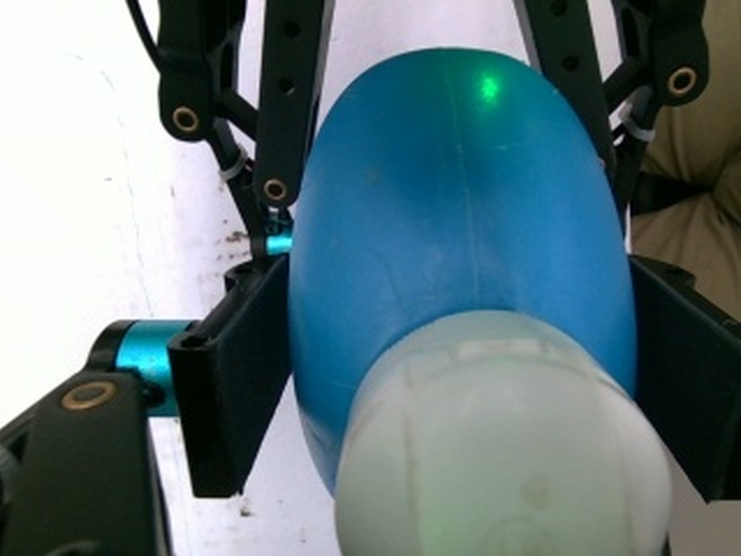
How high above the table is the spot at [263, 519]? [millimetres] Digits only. 0
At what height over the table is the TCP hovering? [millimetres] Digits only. 194
